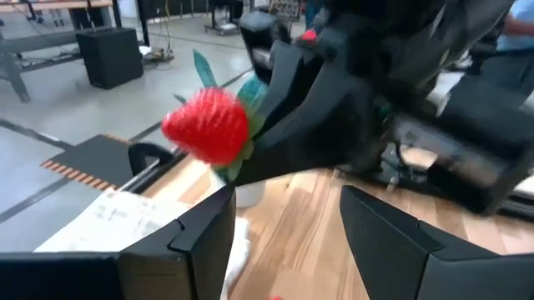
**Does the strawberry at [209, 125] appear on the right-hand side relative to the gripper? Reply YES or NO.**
NO.

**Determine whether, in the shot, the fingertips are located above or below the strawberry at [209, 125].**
Below.

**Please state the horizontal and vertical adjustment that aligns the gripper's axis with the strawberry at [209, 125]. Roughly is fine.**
Left: 0.03 m and up: 0.03 m.

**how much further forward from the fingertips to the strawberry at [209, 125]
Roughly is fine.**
About 0.01 m.

